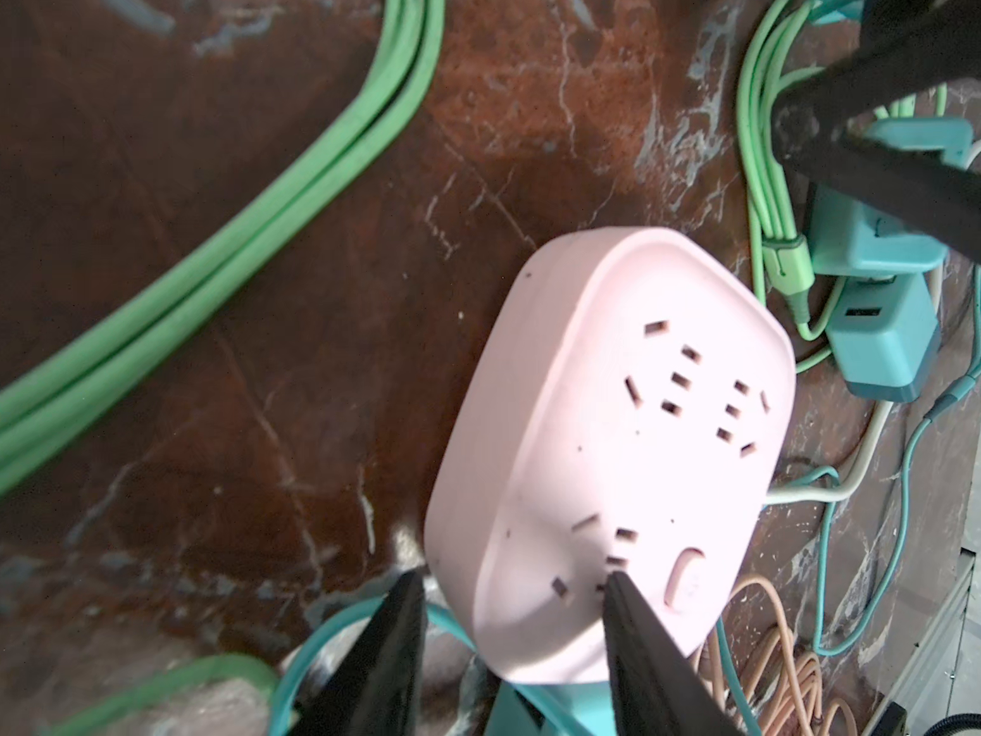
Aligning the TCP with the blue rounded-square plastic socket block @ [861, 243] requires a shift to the right.
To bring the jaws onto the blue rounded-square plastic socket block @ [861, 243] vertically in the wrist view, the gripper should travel 0.06 m up.
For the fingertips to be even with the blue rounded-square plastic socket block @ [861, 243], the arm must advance 0.08 m.
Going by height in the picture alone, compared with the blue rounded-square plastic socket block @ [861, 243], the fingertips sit lower.
